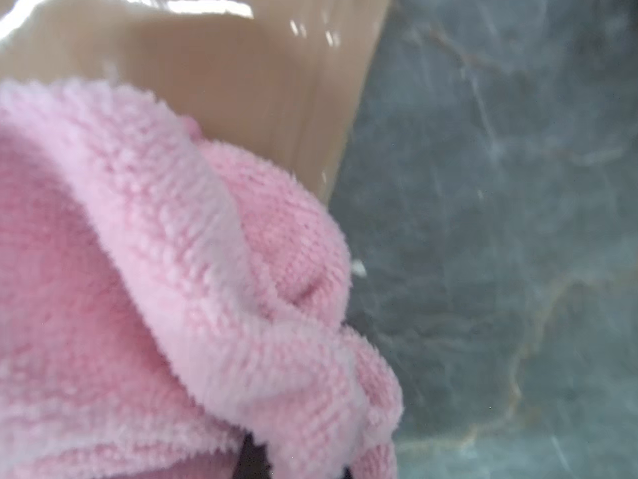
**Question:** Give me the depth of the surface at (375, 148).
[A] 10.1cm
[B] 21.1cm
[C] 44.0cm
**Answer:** A

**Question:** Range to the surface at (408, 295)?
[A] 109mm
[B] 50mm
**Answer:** A

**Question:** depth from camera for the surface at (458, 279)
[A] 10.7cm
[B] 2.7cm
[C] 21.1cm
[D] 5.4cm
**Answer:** A

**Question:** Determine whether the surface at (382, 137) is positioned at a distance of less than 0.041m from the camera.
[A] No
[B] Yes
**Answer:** A

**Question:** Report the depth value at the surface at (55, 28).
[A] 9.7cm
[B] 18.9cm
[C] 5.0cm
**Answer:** A

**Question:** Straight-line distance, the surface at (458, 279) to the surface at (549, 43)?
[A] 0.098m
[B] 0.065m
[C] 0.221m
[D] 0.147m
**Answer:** B

